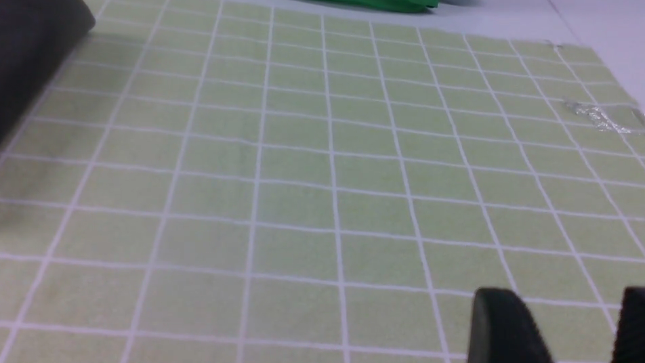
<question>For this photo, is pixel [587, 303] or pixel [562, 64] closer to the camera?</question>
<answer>pixel [587, 303]</answer>
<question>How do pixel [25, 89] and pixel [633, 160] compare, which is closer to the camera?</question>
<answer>pixel [25, 89]</answer>
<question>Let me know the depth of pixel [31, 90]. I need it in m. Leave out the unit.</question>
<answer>0.385</answer>
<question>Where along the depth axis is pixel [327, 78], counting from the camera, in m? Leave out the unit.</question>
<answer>0.505</answer>
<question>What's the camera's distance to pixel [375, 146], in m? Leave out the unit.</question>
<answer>0.434</answer>
